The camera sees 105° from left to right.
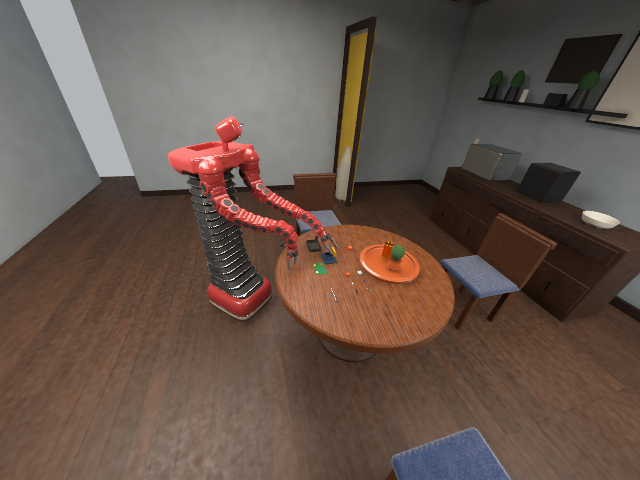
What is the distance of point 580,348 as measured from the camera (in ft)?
7.464

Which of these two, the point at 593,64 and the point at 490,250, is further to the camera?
the point at 593,64

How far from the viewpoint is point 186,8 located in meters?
3.207

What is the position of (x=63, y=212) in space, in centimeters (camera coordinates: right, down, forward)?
(-386.2, -41.4, 369.2)

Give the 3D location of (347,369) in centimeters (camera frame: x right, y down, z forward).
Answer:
(22.2, 104.4, 197.7)

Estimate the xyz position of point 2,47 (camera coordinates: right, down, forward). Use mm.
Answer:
(-3876, -2350, 2993)

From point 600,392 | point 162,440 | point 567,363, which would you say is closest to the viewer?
point 162,440

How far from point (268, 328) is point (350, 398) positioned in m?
0.900

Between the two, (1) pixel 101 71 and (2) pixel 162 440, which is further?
(1) pixel 101 71

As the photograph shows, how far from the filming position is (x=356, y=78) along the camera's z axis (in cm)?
374.6

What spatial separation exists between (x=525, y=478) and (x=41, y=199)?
5714mm

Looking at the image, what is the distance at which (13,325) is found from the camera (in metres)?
2.118

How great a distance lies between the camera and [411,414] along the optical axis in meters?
1.737

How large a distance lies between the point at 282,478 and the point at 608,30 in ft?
16.573

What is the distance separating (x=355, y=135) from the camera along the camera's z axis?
381.6cm

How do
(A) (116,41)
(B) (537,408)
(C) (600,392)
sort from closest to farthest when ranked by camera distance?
1. (B) (537,408)
2. (C) (600,392)
3. (A) (116,41)

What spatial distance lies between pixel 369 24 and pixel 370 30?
0.278 ft

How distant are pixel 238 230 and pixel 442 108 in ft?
15.979

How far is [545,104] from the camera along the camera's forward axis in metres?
3.072

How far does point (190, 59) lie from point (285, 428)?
454.9 cm

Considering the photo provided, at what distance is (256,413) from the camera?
1.684m

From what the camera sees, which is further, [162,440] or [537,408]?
[537,408]

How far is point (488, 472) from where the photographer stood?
110.8 centimetres
